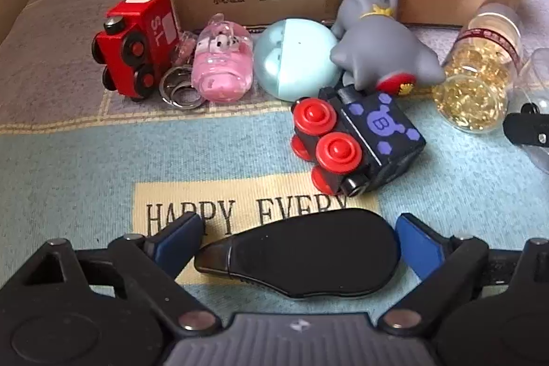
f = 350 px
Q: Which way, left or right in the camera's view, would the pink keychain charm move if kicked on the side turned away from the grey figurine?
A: right
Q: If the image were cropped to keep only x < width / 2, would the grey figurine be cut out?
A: yes
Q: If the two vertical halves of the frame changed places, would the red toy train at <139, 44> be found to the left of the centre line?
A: no
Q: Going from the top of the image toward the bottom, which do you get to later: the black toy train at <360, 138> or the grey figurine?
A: the black toy train
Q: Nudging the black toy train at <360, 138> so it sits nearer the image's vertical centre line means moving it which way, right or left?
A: left
